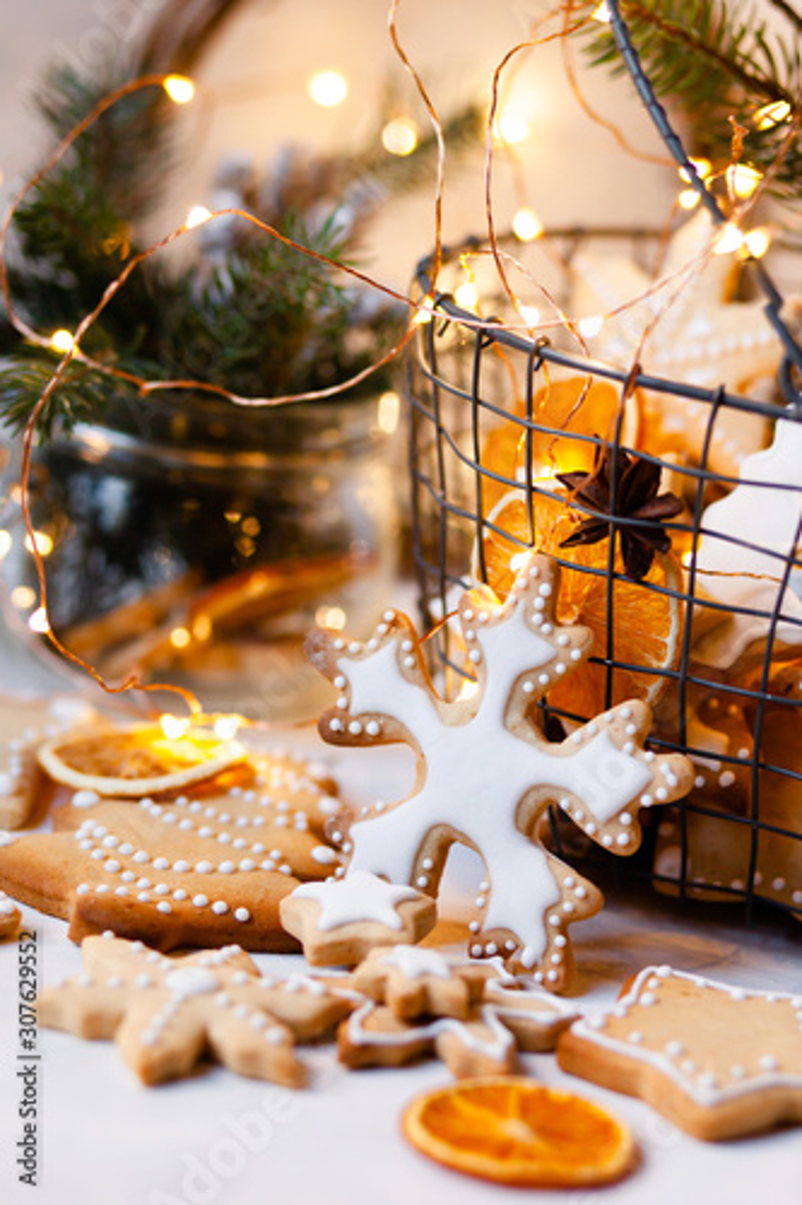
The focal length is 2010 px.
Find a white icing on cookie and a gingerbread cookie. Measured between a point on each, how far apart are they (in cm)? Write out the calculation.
White icing on cookie: at (482, 777), depth ≈ 49.4 cm
Gingerbread cookie: at (497, 767), depth ≈ 49.3 cm
Gap across the image ≈ 0.4 cm
Depth gap = 49.4 − 49.3 = 0.1 cm
Straight-line distance = √(gap across the image² + depth gap²) = √(0.4² + 0.1²) = 0.4 cm
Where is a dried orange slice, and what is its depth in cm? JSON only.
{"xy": [519, 1133], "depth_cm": 42.3}
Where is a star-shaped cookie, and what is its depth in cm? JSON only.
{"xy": [191, 1010], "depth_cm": 45.2}
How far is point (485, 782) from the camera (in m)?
0.494
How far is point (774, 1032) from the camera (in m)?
0.457
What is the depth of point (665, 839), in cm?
52.6
